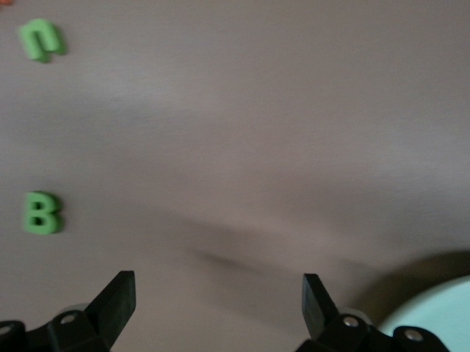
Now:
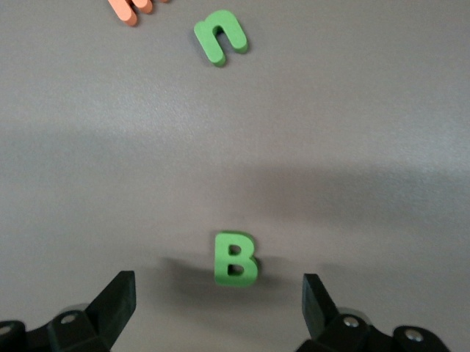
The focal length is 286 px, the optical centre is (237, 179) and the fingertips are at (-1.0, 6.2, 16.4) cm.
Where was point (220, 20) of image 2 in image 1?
[39, 27]
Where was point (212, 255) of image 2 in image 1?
[20, 207]
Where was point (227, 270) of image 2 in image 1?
[32, 221]
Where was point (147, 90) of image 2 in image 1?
out of view
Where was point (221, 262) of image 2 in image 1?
[28, 214]
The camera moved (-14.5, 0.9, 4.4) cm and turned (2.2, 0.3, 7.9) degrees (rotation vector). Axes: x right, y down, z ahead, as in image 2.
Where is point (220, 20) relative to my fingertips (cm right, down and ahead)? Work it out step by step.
In image 1: (39, 27)
Lens distortion: small
With the camera's turn undone = (39, 27) rotated by (-2.2, -0.3, -7.9) degrees = (22, 68)
Parallax in x = 22 - 220 = -198 px
Pixels from centre = 22 - 237 = -215 px
Depth = (focal length × move right - pixels from centre × move ahead) / parallax = (286 × (-14.5) - (-215) × 4.4) / (-198) = (-4147 - (-946)) / (-198) = -3201 / (-198) = 16.2 cm
Right of the camera = (x - centre x) × depth / focal length = (220 - 237) × 16.2 / 286 = -1.0 cm
Down from the camera = (y - centre y) × depth / focal length = (20 - 179) × 16.2 / 286 = -9.0 cm
Offset = (right, down, depth) - fingertips = (-1.0, -9.0, 16.2) - (-1.0, 6.2, 16.4) = (0.0, -15.2, -0.2) cm
Between the fingers? no
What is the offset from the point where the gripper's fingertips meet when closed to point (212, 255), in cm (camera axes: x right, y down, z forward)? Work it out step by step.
In image 1: (20, 207)
Lens distortion: small
With the camera's turn undone = (20, 207) rotated by (-2.2, -0.3, -7.9) degrees = (23, 248)
Parallax in x = 23 - 212 = -189 px
Pixels from centre = 23 - 237 = -214 px
Depth = (focal length × move right - pixels from centre × move ahead) / parallax = (286 × (-14.5) - (-214) × 4.4) / (-189) = (-4147 - (-941.6)) / (-189) = -3205.4 / (-189) = 17.0 cm
Right of the camera = (x - centre x) × depth / focal length = (212 - 237) × 17.0 / 286 = -1.5 cm
Down from the camera = (y - centre y) × depth / focal length = (255 - 179) × 17.0 / 286 = 4.5 cm
Offset = (right, down, depth) - fingertips = (-1.5, 4.5, 17.0) - (-1.0, 6.2, 16.4) = (-0.5, -1.7, 0.6) cm
Between the fingers? maybe
